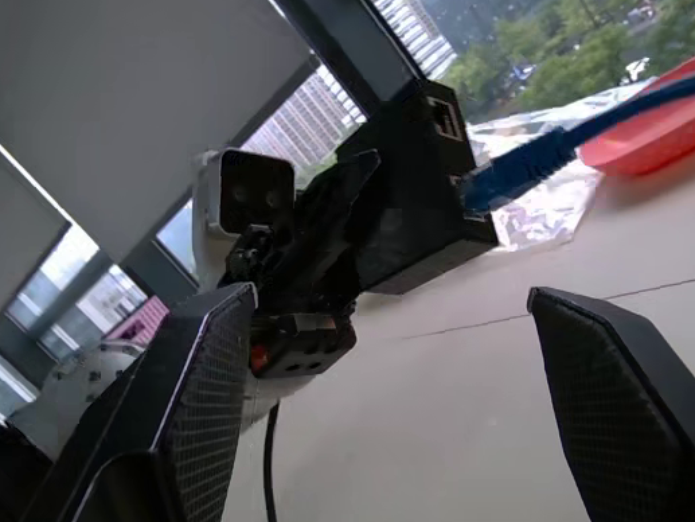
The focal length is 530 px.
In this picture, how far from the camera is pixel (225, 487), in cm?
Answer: 7.7 centimetres
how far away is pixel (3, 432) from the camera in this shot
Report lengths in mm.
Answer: 248 millimetres
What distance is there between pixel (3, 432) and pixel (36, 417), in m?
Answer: 0.024 metres
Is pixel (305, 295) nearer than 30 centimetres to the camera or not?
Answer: Yep
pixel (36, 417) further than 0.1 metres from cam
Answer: Yep
